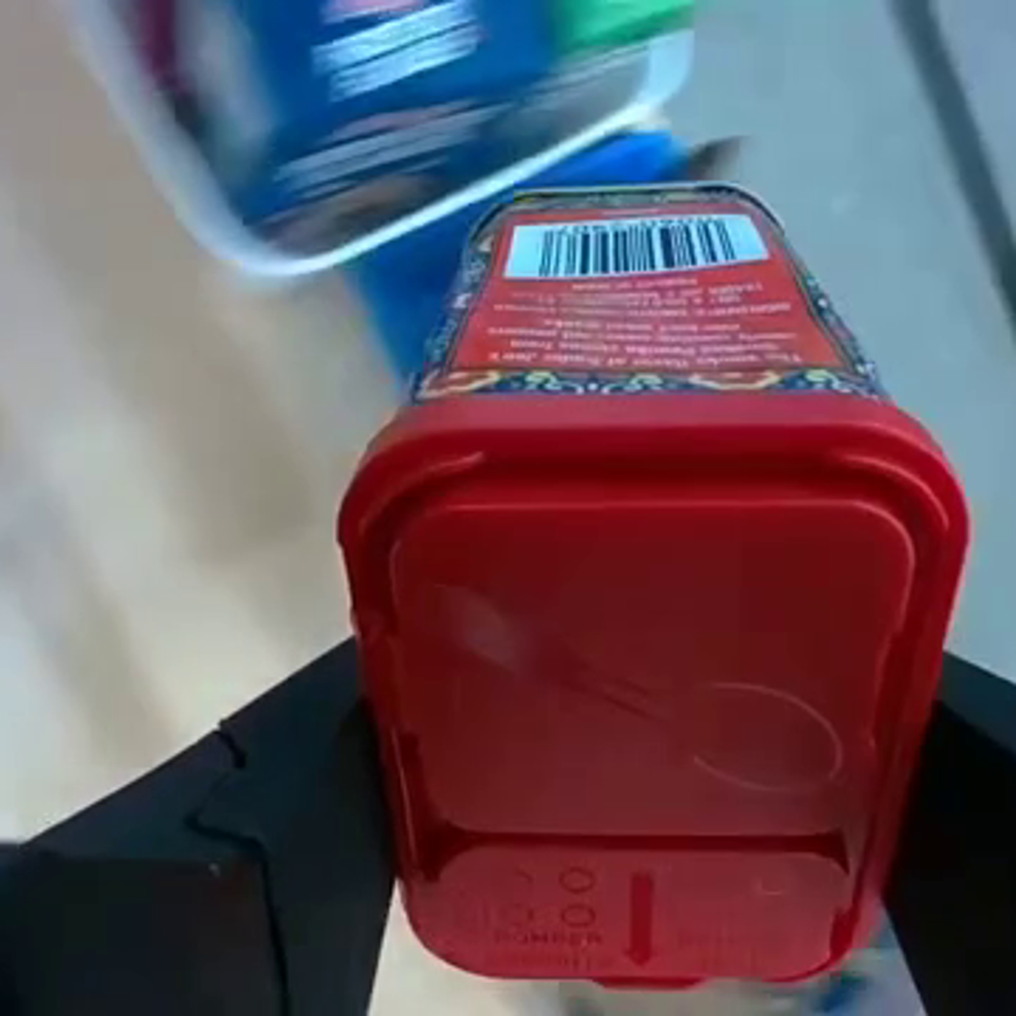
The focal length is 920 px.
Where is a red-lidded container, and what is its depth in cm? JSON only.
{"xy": [656, 512], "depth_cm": 6.5}
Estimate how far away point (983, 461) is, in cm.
152.7
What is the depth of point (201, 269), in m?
0.303
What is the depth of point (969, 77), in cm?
151.3
